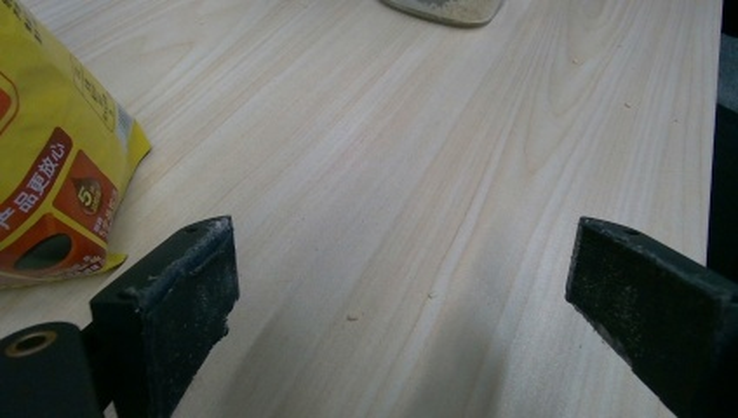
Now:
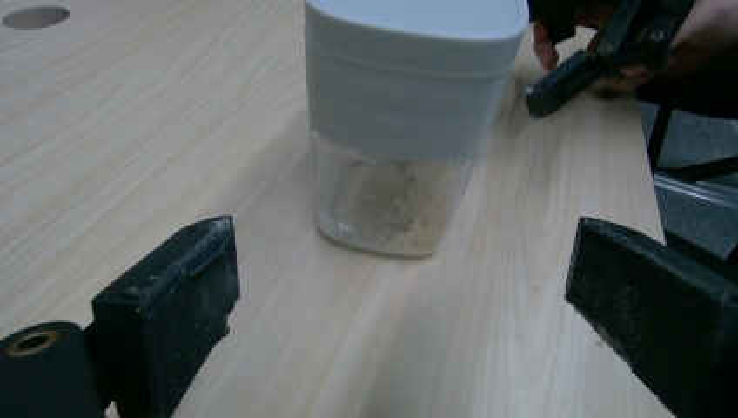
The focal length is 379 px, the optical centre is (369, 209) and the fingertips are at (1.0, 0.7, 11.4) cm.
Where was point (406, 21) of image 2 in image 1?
out of view
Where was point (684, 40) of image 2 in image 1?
out of view
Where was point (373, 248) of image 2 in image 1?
[424, 9]
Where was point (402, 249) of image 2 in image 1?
[451, 14]
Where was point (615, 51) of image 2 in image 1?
out of view
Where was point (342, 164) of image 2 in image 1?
out of view
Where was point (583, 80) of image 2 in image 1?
out of view
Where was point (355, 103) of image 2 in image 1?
out of view
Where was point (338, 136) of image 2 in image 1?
out of view
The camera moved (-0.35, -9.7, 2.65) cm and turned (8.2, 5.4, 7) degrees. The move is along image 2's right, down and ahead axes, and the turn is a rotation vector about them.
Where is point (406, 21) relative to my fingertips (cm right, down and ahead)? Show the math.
Same point in image 1: out of view, so can't triangulate
Estimated depth ≈ 11.1 cm
Right of the camera = (x − centre x) × depth ÷ focal length = (406 − 369) × 11.1 ÷ 379 = 1.1 cm
Down from the camera = (y − centre y) × depth ÷ focal length = (21 − 209) × 11.1 ÷ 379 = -5.5 cm
Offset = (right, down, depth) − fingertips = (1.1, -5.5, 11.1) − (1.0, 0.7, 11.4) = (0.1, -6.2, -0.3) cm
Between the fingers? no
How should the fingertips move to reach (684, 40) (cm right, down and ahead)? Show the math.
Same point in image 1: out of view, so can't triangulate
Estimated depth ≈ 23.1 cm
Right of the camera ≈ 19.4 cm
Down from the camera ≈ -10.4 cm
Offset = (right, down, depth) − fingertips = (19.4, -10.4, 23.1) − (1.0, 0.7, 11.4) = (18.4, -11.1, 11.7) cm
Between the fingers? no
